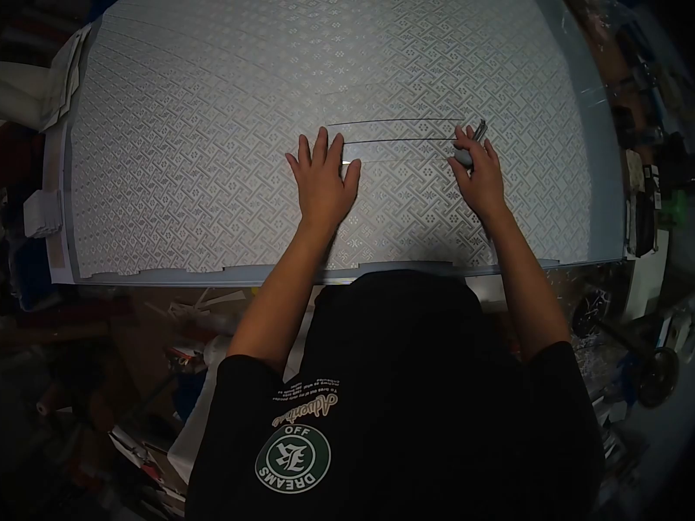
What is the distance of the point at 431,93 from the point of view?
423 millimetres

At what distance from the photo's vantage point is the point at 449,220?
0.472m

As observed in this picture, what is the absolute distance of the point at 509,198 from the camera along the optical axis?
0.452 metres

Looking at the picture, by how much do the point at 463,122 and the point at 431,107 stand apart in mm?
68

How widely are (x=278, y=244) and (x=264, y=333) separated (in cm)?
20.8

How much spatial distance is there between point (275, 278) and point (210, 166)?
0.297 m

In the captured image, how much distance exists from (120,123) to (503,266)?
97.6cm

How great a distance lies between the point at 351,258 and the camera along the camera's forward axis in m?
0.498

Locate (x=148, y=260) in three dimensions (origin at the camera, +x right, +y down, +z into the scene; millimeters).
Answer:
(-501, 3, 539)

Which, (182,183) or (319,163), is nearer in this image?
(319,163)

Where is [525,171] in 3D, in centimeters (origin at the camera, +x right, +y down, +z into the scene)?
(37.0, -17.7, 43.7)

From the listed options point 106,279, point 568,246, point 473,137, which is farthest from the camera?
point 106,279

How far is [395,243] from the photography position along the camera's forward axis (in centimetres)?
48.7

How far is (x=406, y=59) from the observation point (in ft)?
1.346

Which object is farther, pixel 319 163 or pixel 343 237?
pixel 343 237

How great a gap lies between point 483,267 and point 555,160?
30.6 centimetres

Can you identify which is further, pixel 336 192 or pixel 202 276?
pixel 202 276

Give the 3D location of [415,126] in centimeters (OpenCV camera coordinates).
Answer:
(12.9, -24.4, 43.8)

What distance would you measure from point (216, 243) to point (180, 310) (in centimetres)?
148.1

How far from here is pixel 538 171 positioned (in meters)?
0.433

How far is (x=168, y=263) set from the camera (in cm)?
53.1

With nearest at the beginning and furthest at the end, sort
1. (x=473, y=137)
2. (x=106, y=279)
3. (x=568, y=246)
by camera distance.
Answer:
(x=473, y=137) → (x=568, y=246) → (x=106, y=279)

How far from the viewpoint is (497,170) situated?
41.5 cm
